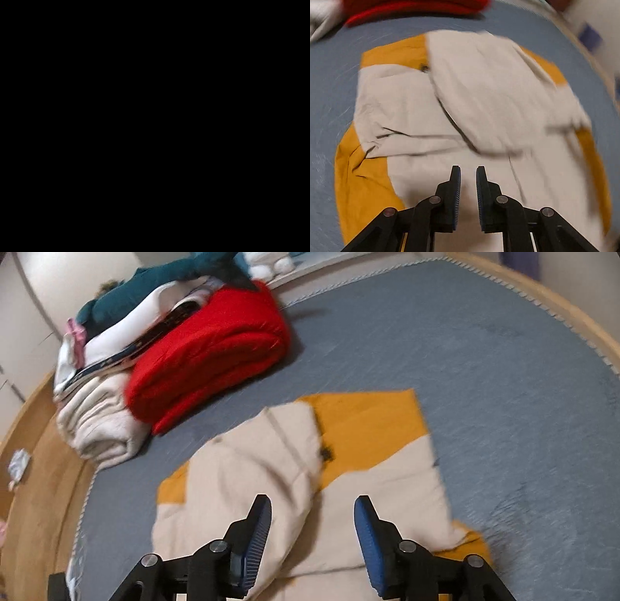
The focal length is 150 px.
Looking at this photo, is the spot at (547, 212) or the spot at (567, 82) farther from where the picture was taken?
the spot at (567, 82)
Check whether the distance from the camera to the spot at (347, 125) is below 5 inches. Yes or no?
no
Is the spot at (380, 15) at a shallower depth than the spot at (436, 65)? Yes or no?
no
Quick one: depth of the spot at (596, 110)? [inches] No need to be exact.
around 18 inches
The spot at (547, 212) to the spot at (347, 125), how far? [inches] No need to be exact.
around 13 inches
In this picture, how far from the camera is the spot at (365, 103)? [inches] No need to be exact.
around 9 inches
How far does the spot at (380, 15) sit from the spot at (567, 82)? [inches] No need to be exact.
around 31 inches
Compute the norm of the vector from the spot at (365, 103) to the spot at (596, 110). [inches] No need to be exact.
around 30 inches
